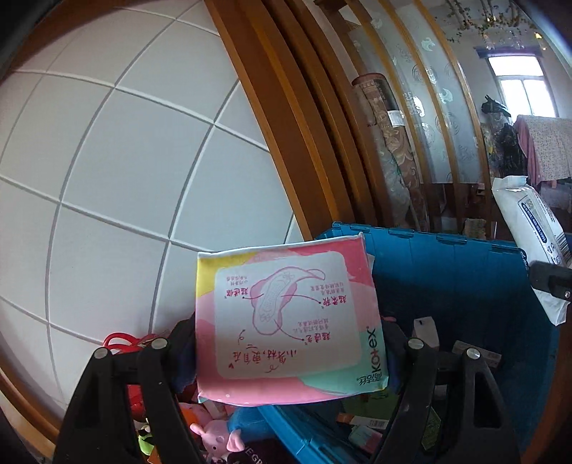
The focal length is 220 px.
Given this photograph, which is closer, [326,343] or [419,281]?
[326,343]

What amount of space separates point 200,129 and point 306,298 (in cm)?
74.6

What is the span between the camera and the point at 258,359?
73 millimetres

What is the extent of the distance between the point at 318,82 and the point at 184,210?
68.9cm

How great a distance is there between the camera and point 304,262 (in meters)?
0.085

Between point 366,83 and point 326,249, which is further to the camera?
point 366,83

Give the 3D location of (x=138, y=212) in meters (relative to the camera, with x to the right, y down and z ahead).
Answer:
(-0.450, -0.088, 0.564)

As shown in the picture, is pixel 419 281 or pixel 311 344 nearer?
pixel 311 344

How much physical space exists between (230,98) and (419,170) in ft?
3.735

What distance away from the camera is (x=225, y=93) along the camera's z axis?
65.4 cm

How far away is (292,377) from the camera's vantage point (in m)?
0.069

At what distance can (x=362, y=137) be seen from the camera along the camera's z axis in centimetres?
84.4

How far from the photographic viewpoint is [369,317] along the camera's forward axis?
76 mm

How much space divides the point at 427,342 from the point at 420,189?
100.0 cm

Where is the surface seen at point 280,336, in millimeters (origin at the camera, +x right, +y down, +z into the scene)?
(-2, 35, 75)

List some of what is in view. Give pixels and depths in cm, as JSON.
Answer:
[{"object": "pink Kotex sanitary pad pack", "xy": [289, 321], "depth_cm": 7.6}]

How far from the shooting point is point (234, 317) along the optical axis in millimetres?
81

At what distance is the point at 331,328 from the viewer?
7.4 centimetres
